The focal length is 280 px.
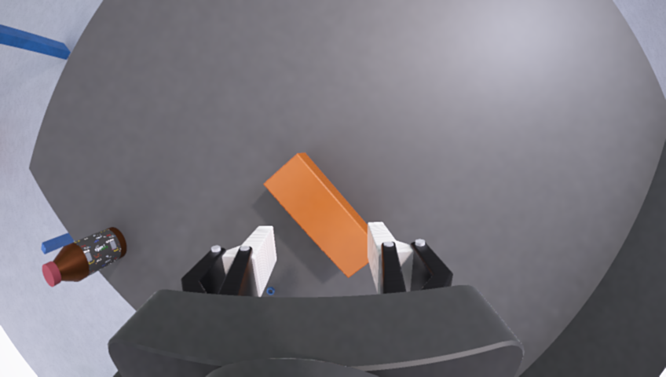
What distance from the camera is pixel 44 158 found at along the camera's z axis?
0.32 meters

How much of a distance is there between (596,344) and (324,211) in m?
0.53

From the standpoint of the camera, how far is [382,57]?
299mm

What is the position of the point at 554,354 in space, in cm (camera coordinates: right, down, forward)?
(41.5, 31.1, 33.3)

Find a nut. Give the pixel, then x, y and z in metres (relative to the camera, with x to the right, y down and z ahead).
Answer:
[270,288], at (-0.081, 0.130, 0.337)

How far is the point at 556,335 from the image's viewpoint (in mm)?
355

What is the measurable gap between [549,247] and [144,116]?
624 millimetres

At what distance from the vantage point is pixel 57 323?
1.24 meters

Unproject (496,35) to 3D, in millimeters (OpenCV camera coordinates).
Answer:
(221, -206, 289)

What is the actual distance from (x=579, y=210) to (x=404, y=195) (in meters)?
0.31

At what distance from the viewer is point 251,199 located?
0.33 m

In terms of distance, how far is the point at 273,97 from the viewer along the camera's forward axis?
308 millimetres

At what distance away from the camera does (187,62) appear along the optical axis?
11.90 inches

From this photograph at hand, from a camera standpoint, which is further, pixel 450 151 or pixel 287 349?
pixel 450 151

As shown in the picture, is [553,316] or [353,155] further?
[553,316]

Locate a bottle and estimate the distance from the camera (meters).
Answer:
[85,257], 0.252 meters

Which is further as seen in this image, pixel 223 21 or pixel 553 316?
pixel 553 316

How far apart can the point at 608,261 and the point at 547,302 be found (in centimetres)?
17.6

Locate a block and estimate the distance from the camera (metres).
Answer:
(321, 212), 0.261 metres

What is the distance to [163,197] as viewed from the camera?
32.8 centimetres
